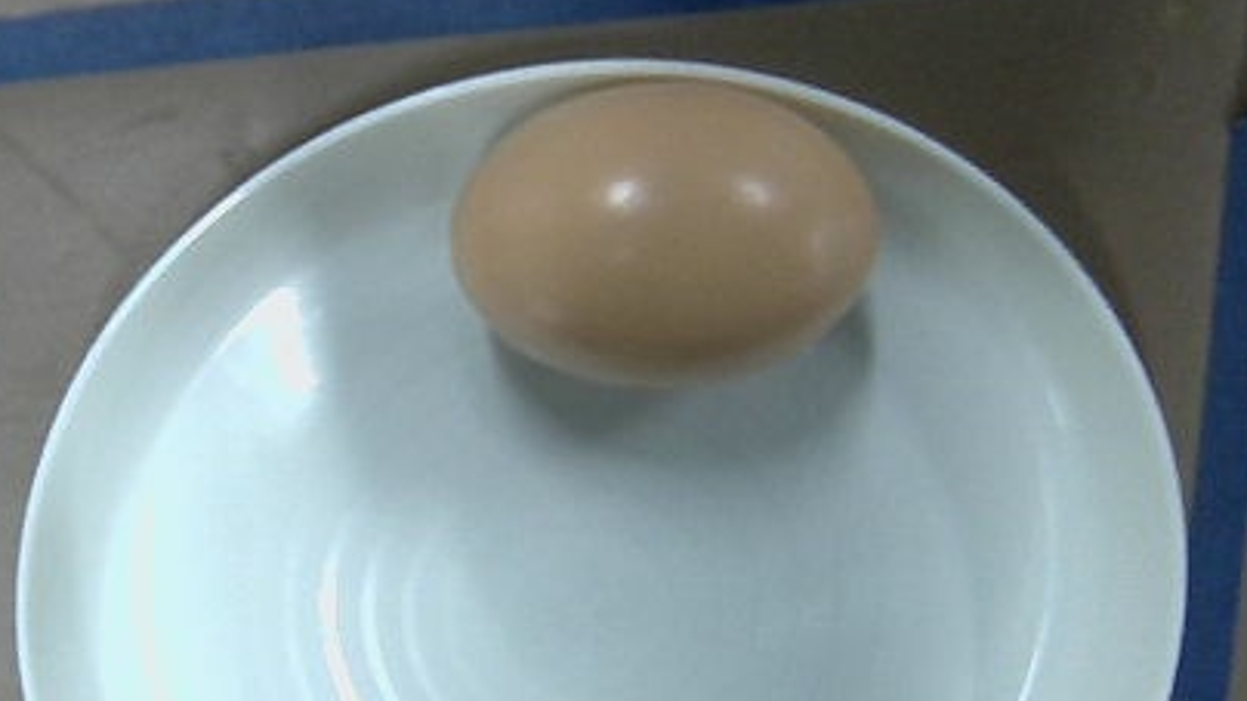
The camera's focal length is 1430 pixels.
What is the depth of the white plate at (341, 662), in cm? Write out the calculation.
Physical size ≈ 17.9 cm
Edges: (23, 527), (1187, 537)
Apparent size = √((1187 − 23)² + (537 − 527)²) = 1164 px
Distance = focal length × physical size ÷ apparent size = 1430 × 17.9 ÷ 1164 = 22.0 cm
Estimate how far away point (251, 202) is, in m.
0.21
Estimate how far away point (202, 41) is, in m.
0.21
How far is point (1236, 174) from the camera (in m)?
0.22
